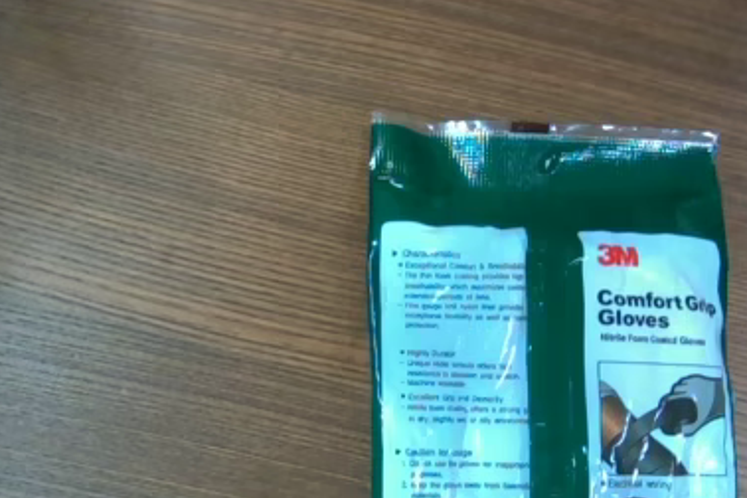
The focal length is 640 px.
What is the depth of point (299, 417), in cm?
23.1
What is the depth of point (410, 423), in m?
0.222
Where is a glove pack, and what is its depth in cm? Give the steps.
Location: (546, 410)
Edges: (372, 390), (732, 390)
Size in the image = 732 - 372 = 360 px
Real size ≈ 13.0 cm
Depth = focal length · real size / size in the image = 640 · 13.0 / 360 = 23.1 cm
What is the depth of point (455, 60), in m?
0.251
